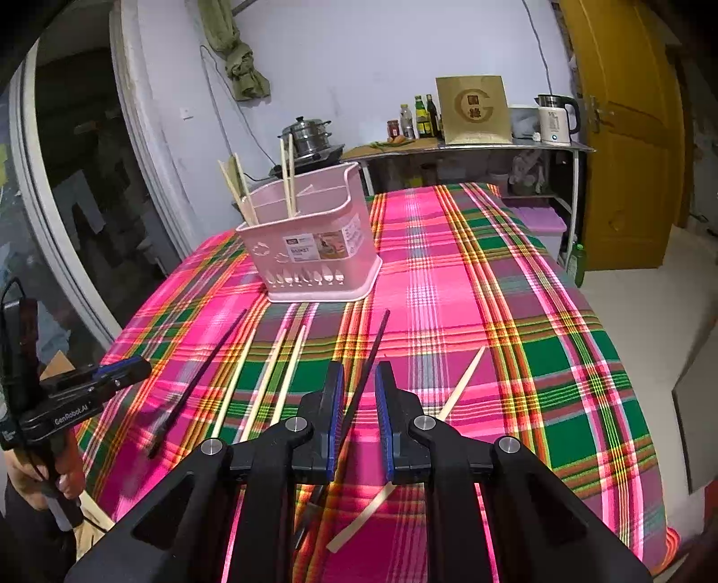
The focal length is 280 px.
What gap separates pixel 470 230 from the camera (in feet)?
1.274

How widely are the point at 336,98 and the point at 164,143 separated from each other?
0.983 m

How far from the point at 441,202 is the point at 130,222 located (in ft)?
10.729

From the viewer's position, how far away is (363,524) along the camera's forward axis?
131 millimetres

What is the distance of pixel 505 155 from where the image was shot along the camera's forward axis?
3.948ft

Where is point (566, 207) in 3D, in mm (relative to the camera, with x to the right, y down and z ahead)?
(1058, -473, 1044)

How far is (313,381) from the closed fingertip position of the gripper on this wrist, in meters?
0.122

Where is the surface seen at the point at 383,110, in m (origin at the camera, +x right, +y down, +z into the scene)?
(0.152, -1.084, 1.300)

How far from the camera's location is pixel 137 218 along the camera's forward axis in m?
2.209

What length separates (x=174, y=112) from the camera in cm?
87.1

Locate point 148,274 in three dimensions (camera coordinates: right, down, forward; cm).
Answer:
(-237.0, -30.0, 246.8)

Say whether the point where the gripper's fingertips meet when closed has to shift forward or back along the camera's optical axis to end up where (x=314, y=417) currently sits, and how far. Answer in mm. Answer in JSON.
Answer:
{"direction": "back", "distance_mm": 45}

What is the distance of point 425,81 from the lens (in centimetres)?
113.0

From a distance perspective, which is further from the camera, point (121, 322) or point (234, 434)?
point (121, 322)

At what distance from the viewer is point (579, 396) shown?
5.94 inches

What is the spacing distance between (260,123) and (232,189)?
5.319ft

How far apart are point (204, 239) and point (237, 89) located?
39.47 inches

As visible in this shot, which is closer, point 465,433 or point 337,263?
point 465,433

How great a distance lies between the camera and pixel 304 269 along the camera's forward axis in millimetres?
316

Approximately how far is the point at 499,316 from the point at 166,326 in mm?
488

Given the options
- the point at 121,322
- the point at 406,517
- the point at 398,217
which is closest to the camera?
the point at 406,517

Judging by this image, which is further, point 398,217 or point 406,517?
point 398,217

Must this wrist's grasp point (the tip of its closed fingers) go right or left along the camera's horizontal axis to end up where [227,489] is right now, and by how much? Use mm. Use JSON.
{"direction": "left", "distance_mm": 36}

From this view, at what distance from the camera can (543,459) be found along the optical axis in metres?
0.129

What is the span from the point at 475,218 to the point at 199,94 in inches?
59.45

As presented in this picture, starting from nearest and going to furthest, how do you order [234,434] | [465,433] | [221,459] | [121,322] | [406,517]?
[221,459]
[406,517]
[465,433]
[234,434]
[121,322]

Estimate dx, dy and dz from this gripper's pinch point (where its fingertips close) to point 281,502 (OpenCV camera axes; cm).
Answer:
(-1.8, 0.9, -8.0)
